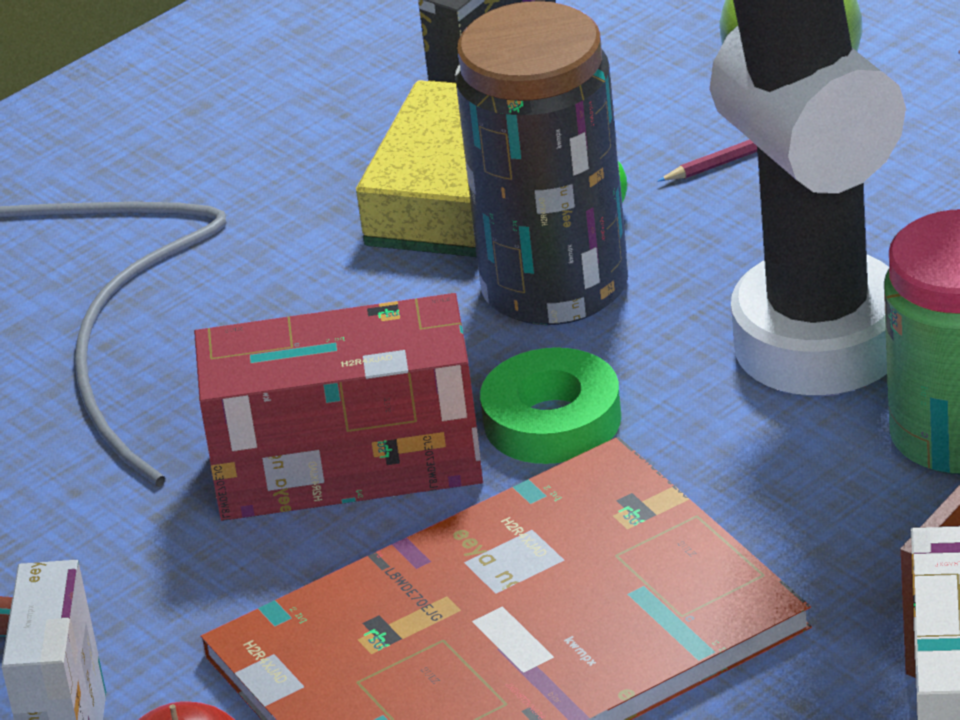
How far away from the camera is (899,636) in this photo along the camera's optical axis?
5.609 feet

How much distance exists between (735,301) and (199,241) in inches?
12.33

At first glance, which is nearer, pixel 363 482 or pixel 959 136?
pixel 363 482

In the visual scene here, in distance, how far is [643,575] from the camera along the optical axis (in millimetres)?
1740

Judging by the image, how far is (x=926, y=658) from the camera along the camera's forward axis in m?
1.467

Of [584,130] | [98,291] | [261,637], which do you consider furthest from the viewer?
[98,291]

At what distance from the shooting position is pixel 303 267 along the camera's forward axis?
198.4cm

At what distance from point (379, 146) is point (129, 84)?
20.8 centimetres

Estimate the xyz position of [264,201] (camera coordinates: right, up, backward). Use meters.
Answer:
(-0.117, 0.086, -2.037)

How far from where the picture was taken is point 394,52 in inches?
84.36

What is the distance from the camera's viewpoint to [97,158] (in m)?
2.086

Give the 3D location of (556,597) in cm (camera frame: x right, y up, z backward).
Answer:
(3.5, -11.0, -173.4)

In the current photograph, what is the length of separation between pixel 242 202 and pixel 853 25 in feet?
1.131

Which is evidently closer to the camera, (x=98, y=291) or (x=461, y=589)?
(x=461, y=589)

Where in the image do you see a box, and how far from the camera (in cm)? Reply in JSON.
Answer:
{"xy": [52, 646], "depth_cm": 163.7}

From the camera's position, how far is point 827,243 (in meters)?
1.816

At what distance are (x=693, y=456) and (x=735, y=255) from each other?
0.166 m

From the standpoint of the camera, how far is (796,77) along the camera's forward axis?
5.760 feet
